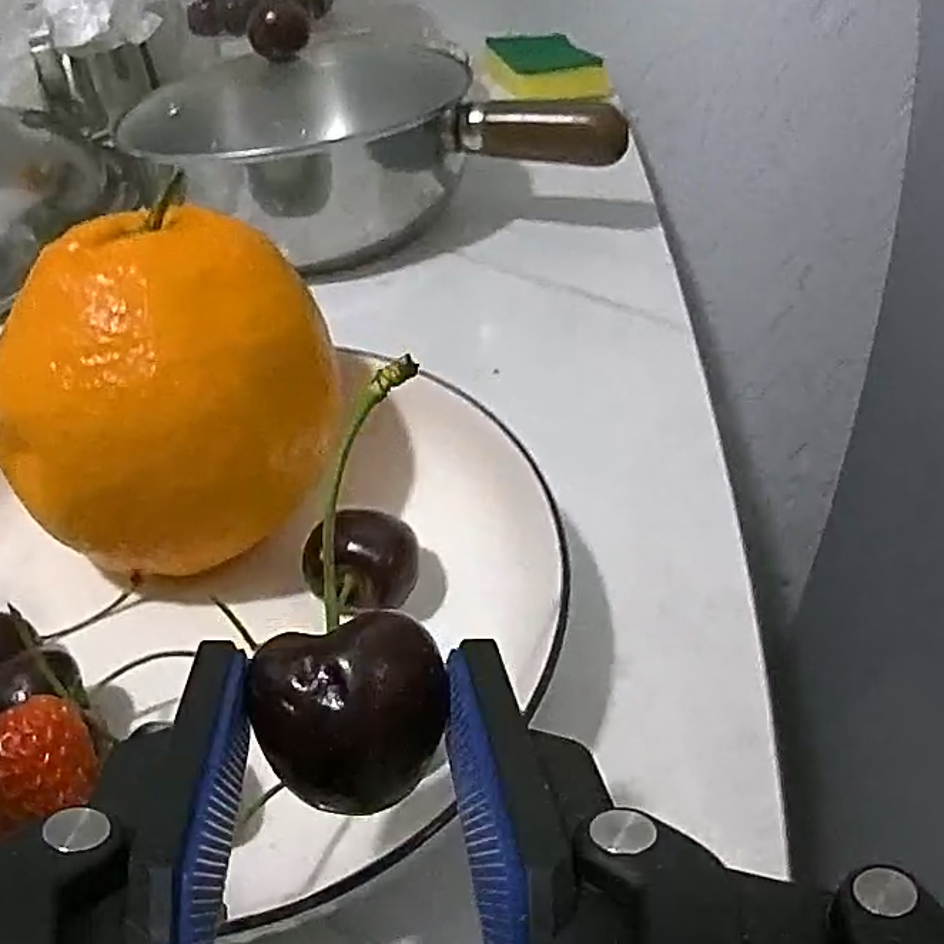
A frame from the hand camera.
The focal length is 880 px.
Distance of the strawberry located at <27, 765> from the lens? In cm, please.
about 14.9 centimeters

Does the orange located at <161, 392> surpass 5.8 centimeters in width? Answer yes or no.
yes

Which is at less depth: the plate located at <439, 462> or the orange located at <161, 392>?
the orange

